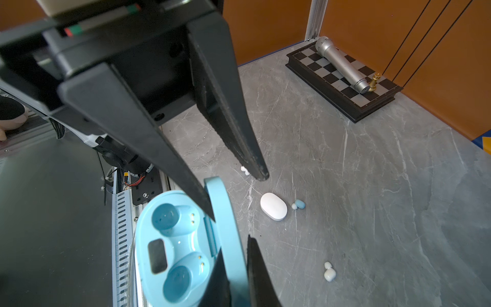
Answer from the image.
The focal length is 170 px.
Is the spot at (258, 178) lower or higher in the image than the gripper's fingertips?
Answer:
Higher.
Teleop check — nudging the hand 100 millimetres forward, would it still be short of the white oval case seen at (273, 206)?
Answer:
Yes.
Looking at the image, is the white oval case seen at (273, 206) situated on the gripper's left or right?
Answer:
Right.
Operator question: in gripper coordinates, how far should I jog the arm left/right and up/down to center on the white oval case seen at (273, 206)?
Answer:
67 millimetres right and 171 millimetres down.
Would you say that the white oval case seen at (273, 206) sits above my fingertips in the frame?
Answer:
Yes.
